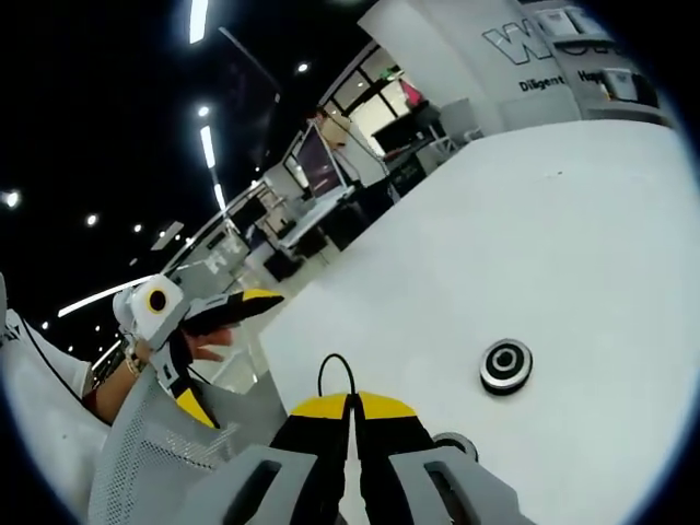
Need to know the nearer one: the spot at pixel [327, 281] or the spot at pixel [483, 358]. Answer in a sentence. For the spot at pixel [327, 281] versus the spot at pixel [483, 358], closer to the camera is the spot at pixel [483, 358].
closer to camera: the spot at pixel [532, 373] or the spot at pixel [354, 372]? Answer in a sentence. Between the spot at pixel [532, 373] and the spot at pixel [354, 372], the lens is nearest to the spot at pixel [532, 373].
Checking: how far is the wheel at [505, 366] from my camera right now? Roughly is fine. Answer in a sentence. The camera sees the wheel at [505, 366] at a depth of 5 in.
